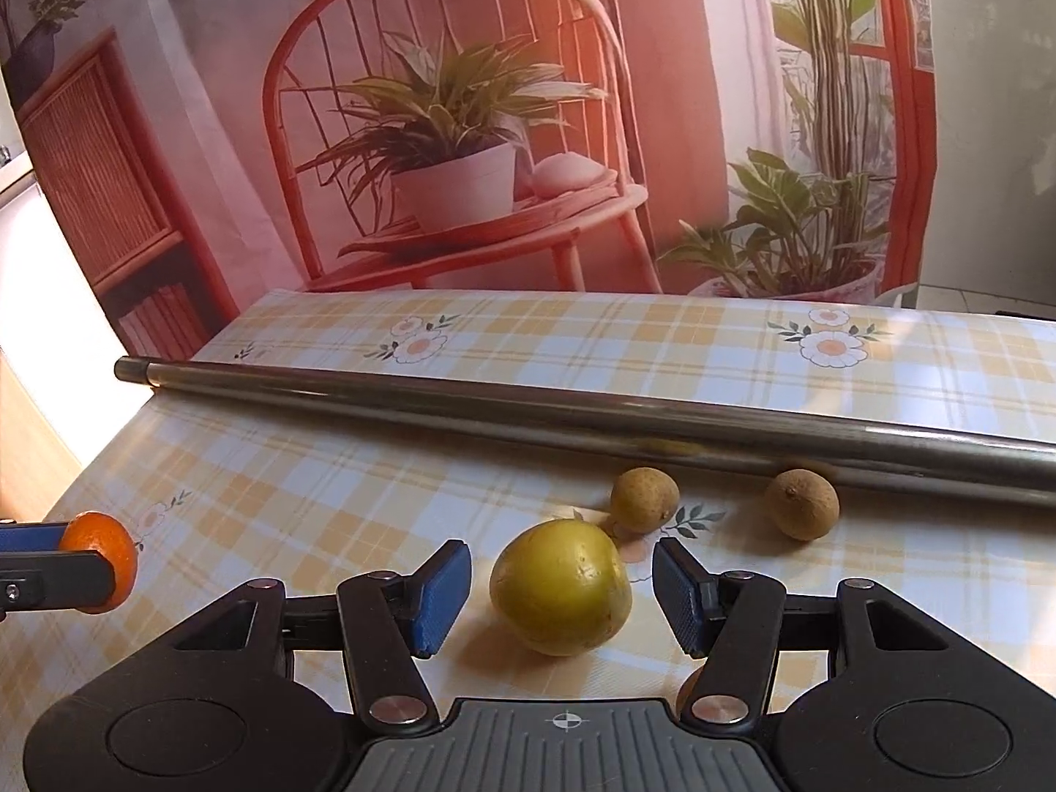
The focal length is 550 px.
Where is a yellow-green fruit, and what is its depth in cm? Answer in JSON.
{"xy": [558, 585], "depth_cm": 16.1}
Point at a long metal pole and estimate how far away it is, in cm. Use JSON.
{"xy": [855, 453], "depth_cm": 18.9}
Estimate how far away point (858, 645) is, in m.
0.067
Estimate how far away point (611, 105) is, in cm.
54.1
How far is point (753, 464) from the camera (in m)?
0.209
